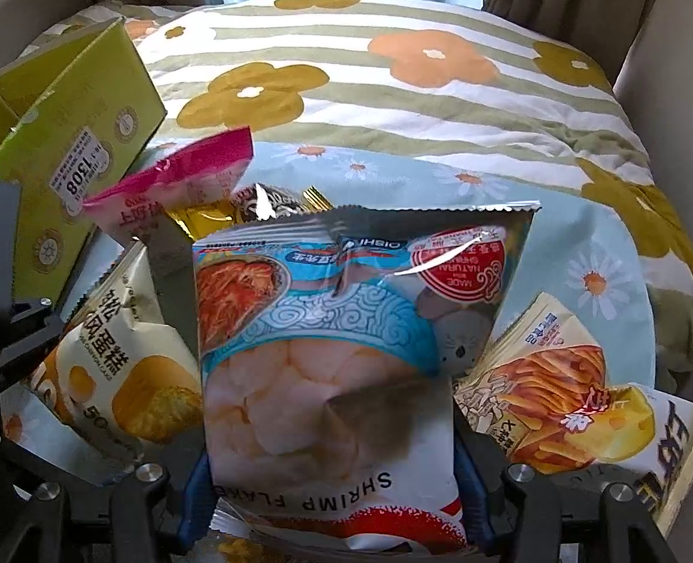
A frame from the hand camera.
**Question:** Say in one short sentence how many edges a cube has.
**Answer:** A cube has 12 edges.

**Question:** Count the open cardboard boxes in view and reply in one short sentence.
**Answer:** There is one open cardboard box.

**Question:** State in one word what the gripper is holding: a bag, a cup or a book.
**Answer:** Bag

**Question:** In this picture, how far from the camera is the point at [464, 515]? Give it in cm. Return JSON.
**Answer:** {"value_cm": 7.2}

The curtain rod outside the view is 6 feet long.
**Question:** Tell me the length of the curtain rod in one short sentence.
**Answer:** The curtain rod is 6 feet long.

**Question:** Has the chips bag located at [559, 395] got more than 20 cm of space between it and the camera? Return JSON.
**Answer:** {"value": false}

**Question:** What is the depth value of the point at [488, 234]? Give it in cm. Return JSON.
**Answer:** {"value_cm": 8.5}

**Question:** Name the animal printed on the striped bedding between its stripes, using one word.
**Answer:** Flowers

